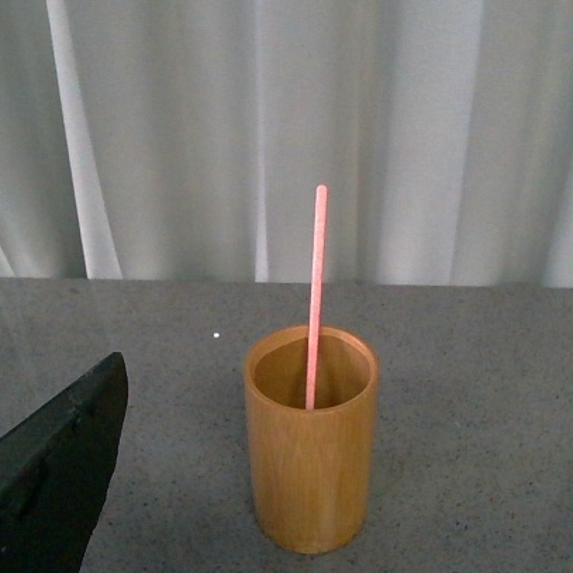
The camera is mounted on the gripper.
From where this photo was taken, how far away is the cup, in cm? 31.8 centimetres.
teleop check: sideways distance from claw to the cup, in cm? Left 0.3 centimetres.
